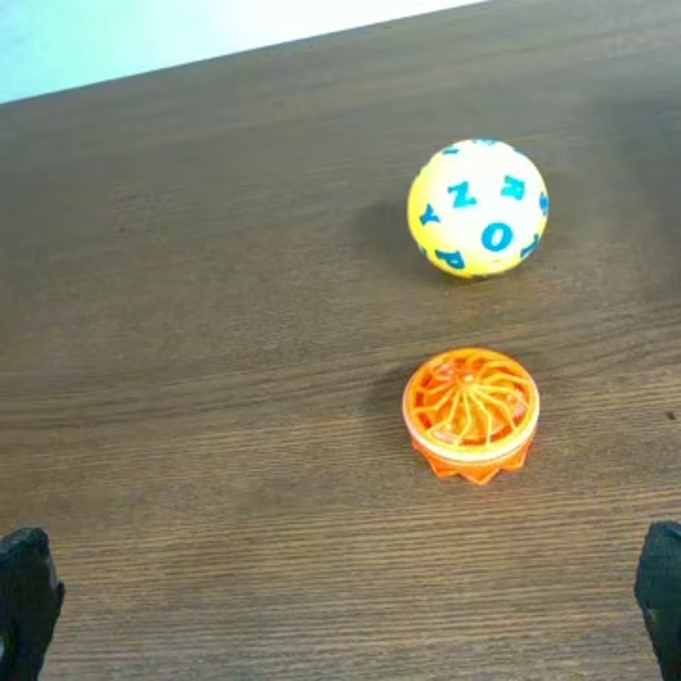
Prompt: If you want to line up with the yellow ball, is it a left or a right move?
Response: right

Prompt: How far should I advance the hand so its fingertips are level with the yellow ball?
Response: 7.7 inches

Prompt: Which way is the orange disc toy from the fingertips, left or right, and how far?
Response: 1.7 inches to the right

